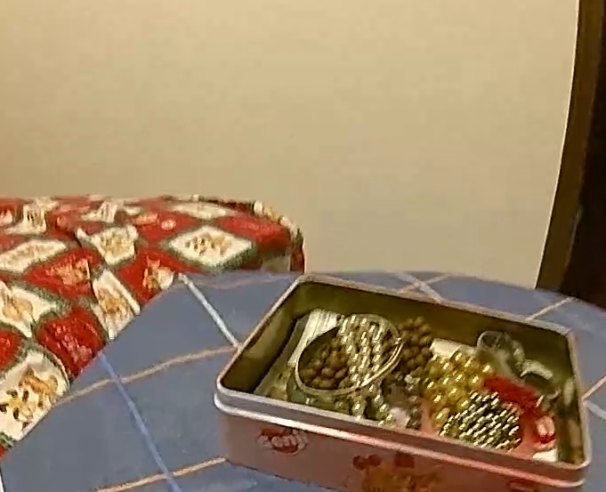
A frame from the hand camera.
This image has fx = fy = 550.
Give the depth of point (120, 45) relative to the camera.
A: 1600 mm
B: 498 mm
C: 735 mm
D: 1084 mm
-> A
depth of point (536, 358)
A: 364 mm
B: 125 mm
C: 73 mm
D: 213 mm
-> A
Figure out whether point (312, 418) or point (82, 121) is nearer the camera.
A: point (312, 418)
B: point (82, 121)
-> A
